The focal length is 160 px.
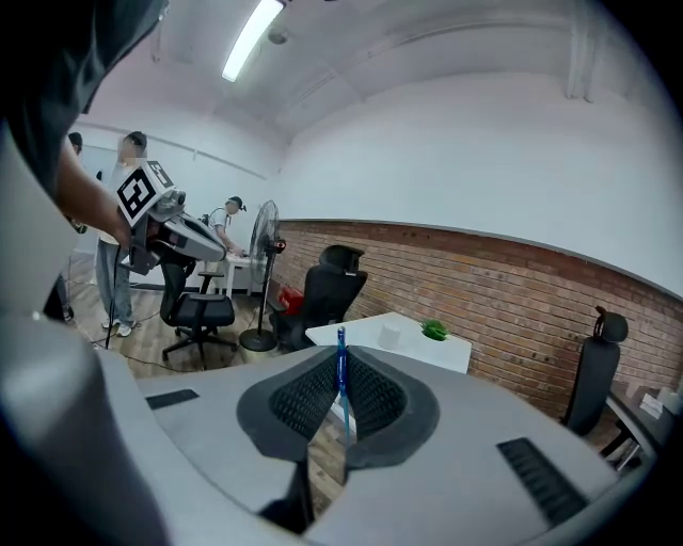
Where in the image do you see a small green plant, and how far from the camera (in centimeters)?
(433,331), 60.0 centimeters

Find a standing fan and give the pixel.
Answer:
(263, 271)

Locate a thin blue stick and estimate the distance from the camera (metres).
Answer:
[343, 358], 0.102 metres

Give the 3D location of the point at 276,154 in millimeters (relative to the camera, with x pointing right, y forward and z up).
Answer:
(-1202, 2514, 2177)

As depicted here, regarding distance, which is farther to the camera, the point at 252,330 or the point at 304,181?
the point at 304,181

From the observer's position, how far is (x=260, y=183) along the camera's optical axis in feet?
8.130

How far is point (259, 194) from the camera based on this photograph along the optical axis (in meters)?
2.519

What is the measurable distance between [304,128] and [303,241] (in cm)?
217.4

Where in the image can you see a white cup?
(390, 335)

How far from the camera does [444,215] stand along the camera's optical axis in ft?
3.012

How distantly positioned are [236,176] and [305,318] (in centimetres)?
263.9

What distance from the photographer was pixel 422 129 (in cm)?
101.0

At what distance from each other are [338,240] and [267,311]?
1558mm

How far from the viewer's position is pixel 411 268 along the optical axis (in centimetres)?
117.3

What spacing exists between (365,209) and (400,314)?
0.920 metres

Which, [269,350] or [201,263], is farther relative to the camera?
[201,263]

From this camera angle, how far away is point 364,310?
4.642ft

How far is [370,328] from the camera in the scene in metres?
0.833

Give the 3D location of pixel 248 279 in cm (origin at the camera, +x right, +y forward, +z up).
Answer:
(-170.3, 271.2, -17.0)

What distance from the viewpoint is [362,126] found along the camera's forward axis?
4.756ft

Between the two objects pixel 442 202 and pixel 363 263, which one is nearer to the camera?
pixel 442 202
